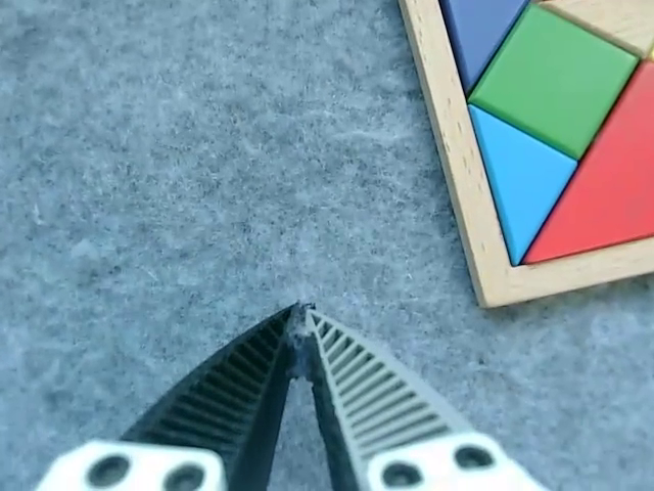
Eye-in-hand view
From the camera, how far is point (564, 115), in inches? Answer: 5.1 in.
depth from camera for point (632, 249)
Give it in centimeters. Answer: 12.6 cm.
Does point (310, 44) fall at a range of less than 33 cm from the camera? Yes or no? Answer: Yes.
